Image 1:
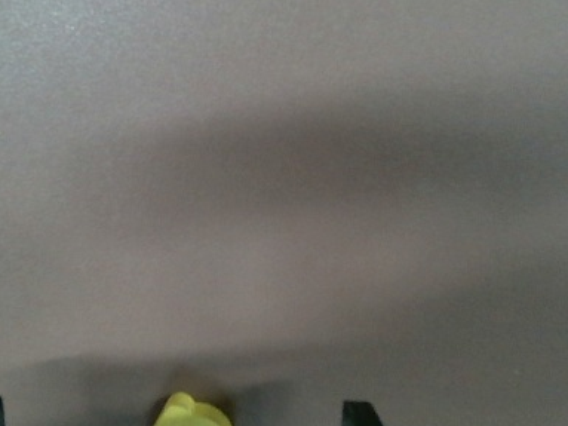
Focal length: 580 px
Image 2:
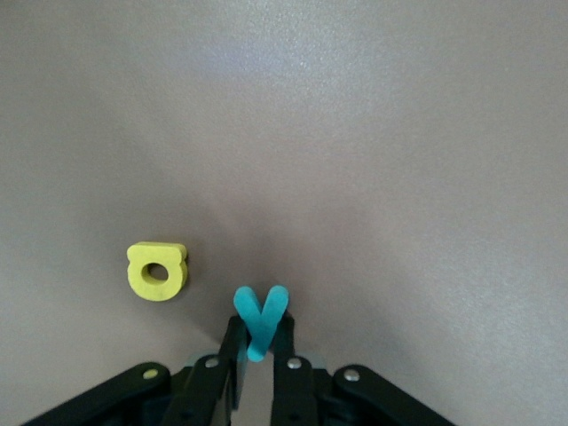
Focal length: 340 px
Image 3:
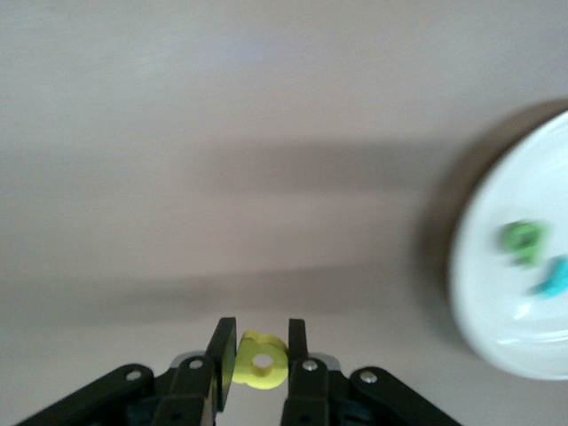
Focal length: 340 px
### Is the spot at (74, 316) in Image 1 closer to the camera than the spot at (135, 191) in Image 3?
Yes

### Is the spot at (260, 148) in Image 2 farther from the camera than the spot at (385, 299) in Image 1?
No

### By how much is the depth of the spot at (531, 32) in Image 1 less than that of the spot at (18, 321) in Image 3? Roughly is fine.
0.07 m

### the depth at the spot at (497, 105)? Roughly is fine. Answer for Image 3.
0.21 m

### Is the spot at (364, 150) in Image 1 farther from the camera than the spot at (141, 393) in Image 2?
Yes

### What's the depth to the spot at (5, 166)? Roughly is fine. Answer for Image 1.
0.16 m

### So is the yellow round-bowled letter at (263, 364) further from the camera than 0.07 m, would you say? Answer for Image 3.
Yes

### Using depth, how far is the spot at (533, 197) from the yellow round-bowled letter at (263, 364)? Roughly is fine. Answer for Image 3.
0.20 m

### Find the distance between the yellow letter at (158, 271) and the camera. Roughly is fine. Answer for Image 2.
0.16 m

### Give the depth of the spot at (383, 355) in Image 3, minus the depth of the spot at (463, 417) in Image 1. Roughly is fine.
0.07 m

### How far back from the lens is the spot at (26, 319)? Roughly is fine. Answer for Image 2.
0.16 m

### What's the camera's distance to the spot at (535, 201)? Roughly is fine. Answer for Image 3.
0.22 m

